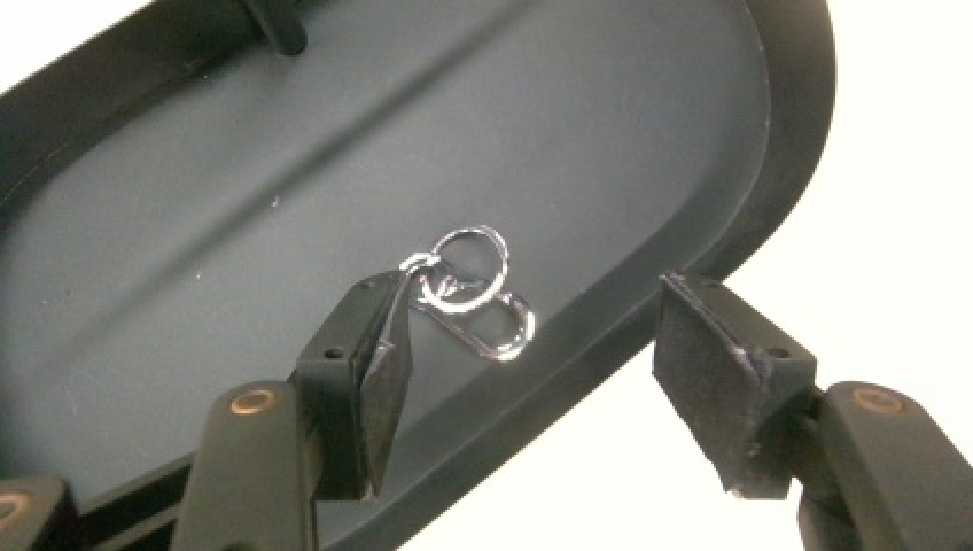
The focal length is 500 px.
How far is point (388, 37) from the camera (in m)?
0.165
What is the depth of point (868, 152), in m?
0.194
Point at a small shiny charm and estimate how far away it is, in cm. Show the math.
Pixel: (455, 283)
Endpoints: (444, 237), (491, 359)
Span in pixels = √((491 − 444)² + (359 − 237)²) = 131 px
True span ≈ 4.4 cm
Distance = focal length × true span ÷ span in pixels = 500 × 4.4 ÷ 131 = 16.8 cm
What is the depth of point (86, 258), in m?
0.151
